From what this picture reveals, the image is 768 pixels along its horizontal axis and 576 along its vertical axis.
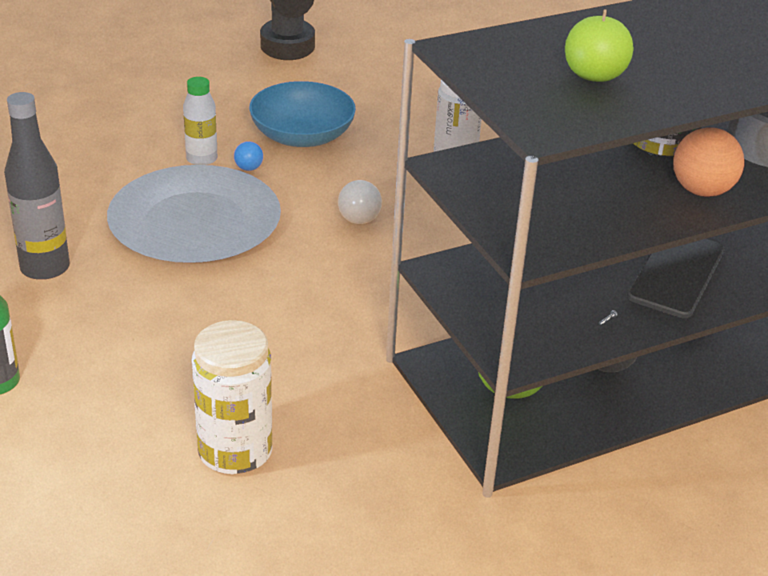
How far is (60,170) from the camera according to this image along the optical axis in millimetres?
1753

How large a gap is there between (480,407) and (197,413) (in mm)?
312

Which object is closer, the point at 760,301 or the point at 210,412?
the point at 210,412

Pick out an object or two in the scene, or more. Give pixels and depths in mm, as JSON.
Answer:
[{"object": "phone", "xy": [676, 278], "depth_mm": 1374}, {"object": "ball", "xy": [709, 162], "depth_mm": 1232}]

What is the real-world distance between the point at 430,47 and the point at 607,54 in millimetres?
173

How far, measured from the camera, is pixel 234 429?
1.276 m

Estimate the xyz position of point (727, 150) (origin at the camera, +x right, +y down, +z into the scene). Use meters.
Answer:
(0.327, -0.131, 1.234)

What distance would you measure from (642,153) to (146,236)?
0.640 m

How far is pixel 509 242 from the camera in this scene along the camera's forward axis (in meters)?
1.201

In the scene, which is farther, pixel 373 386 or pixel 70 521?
pixel 373 386

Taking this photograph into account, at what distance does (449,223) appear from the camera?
1.692 m

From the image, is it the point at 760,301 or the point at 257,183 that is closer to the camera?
the point at 760,301

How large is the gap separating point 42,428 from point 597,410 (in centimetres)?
59.2

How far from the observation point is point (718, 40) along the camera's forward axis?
1259mm

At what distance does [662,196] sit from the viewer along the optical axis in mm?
1274

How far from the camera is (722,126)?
4.554ft

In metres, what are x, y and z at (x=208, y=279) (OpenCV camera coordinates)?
(-0.213, -0.010, 1.576)

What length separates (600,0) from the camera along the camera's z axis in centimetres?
224.8
